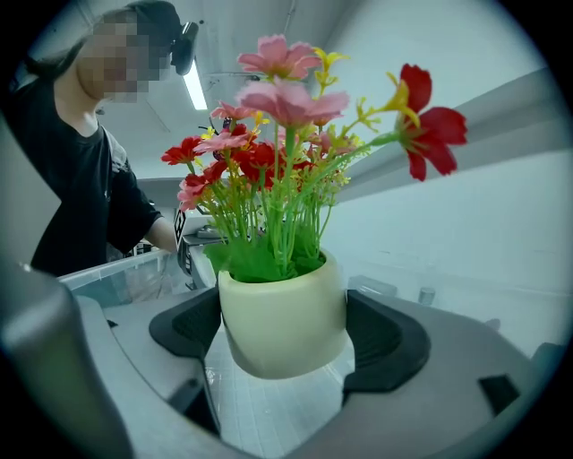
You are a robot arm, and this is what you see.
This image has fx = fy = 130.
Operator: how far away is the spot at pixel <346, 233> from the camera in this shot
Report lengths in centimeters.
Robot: 99 centimeters.
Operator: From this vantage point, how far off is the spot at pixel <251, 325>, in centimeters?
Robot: 6 centimeters.
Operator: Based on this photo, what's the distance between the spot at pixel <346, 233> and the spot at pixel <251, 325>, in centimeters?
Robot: 106 centimeters.
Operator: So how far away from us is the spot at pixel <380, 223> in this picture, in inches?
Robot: 27 inches.
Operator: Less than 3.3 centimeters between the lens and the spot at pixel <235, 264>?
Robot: Nope.
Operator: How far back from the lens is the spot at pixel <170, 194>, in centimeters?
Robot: 293 centimeters.
